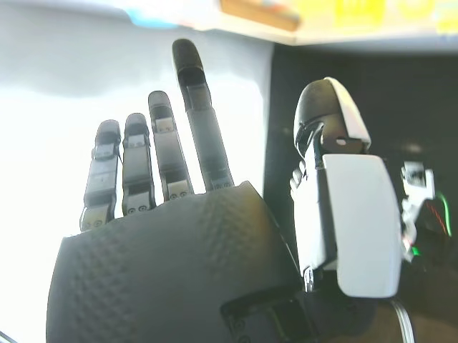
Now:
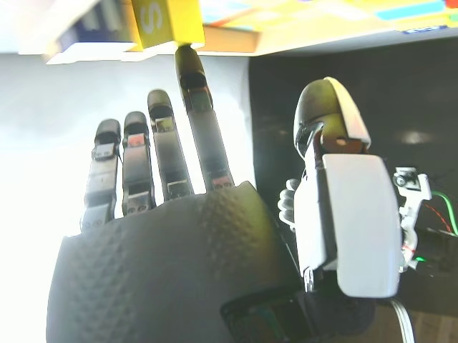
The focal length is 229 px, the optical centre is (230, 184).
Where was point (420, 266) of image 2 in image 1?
[415, 260]
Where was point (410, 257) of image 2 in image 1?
[407, 250]
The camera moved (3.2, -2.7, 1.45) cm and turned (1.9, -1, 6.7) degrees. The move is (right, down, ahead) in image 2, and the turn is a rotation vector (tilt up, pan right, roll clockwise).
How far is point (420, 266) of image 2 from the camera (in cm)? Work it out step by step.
Match in image 1: (415, 260)
Lens distortion: too large to triangulate
Estimated depth ≈ 35.0 cm
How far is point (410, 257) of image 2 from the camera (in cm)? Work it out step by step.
Match in image 1: (407, 250)
Lens distortion: too large to triangulate
Estimated depth ≈ 35.0 cm
